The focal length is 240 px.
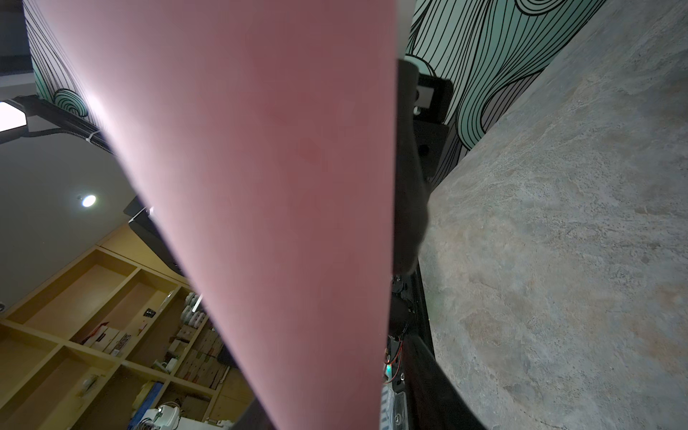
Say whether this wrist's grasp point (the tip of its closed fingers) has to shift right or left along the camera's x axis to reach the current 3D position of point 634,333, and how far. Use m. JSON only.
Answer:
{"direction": "right", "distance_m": 0.220}

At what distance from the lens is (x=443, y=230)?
1.534 ft

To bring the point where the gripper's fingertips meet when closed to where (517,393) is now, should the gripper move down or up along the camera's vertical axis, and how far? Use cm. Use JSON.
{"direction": "down", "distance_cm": 11.6}

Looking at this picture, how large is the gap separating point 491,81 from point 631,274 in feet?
1.404

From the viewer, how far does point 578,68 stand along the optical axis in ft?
1.170

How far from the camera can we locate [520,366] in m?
0.247

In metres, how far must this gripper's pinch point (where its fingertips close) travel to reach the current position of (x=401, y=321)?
0.347

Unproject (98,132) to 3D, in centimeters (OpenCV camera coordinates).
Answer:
(-66.0, -19.4, 63.1)

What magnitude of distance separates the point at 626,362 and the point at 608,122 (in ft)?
0.802

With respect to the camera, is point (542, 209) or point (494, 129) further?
point (494, 129)

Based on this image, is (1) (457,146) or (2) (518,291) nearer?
(2) (518,291)

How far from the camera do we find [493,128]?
476 mm

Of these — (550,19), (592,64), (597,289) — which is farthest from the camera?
(550,19)

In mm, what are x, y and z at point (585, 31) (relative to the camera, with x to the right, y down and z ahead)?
(371, -267, 380)

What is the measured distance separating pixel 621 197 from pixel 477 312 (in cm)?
18.8

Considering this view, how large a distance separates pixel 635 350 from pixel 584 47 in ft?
1.327

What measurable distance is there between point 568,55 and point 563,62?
0.038 feet

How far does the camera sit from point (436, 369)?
7.5cm

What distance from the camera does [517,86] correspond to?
50.0cm

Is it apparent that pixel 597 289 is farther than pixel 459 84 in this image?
No

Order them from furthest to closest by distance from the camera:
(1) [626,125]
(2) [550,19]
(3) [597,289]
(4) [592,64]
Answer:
1. (2) [550,19]
2. (4) [592,64]
3. (1) [626,125]
4. (3) [597,289]

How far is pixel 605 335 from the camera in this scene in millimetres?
201

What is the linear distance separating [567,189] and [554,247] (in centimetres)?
7.3

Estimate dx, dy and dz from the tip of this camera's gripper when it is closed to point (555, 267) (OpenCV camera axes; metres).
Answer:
(0.221, 0.005, 0.166)

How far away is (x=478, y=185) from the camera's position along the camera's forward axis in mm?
437

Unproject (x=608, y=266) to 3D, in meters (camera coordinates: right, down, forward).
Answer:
(0.238, 0.047, 0.222)

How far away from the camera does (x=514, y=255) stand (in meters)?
0.311
